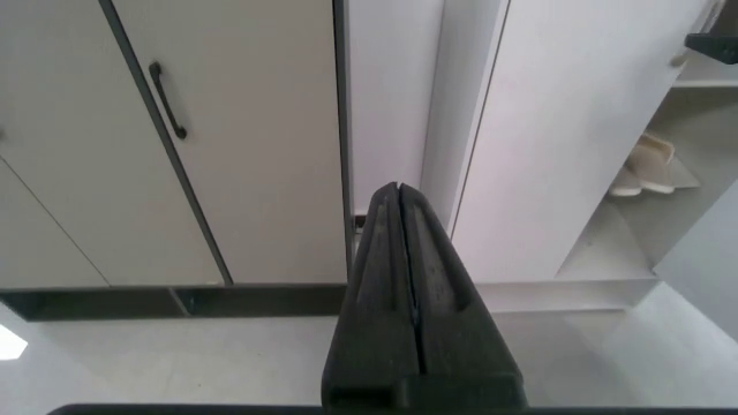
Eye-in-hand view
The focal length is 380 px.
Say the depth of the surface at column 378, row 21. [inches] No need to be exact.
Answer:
Roughly 29 in
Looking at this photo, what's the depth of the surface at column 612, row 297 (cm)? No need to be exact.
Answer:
Roughly 98 cm
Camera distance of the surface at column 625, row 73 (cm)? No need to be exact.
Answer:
Roughly 53 cm
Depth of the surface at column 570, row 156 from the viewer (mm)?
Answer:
Roughly 633 mm
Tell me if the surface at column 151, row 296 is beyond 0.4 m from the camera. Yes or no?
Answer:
Yes
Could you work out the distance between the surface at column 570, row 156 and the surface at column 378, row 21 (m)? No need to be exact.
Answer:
Roughly 0.43 m
